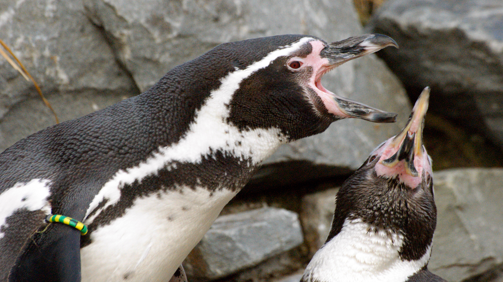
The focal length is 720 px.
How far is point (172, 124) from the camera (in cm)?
75.8
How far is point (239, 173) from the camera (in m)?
0.77
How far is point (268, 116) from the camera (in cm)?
77.0
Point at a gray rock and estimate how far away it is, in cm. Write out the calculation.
Pixel: (243, 241)
Edges: (183, 267), (298, 219)
Apparent size = sqrt((298 - 183)**2 + (267 - 219)**2) = 125 px
Physical size ~ 19.0 cm
Depth = focal length * physical size / apparent size = 720 * 19.0 / 125 = 109.4 cm
